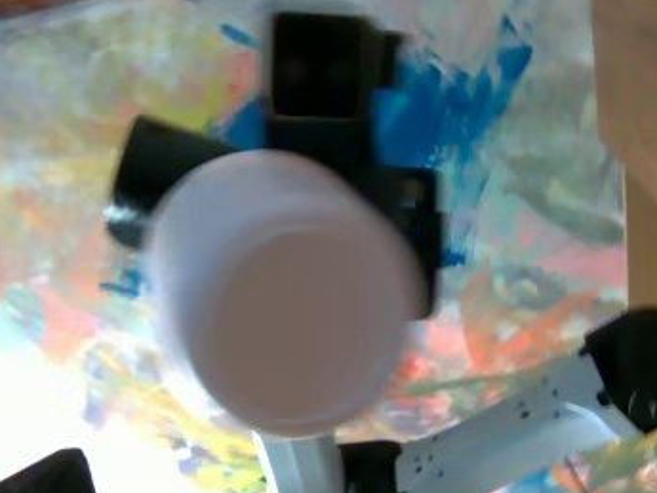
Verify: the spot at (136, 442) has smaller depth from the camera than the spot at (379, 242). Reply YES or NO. NO.
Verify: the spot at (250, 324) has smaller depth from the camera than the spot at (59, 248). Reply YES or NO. YES.
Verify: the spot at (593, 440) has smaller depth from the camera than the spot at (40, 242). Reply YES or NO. YES.
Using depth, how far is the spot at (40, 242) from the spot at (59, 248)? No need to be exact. About 3 centimeters.
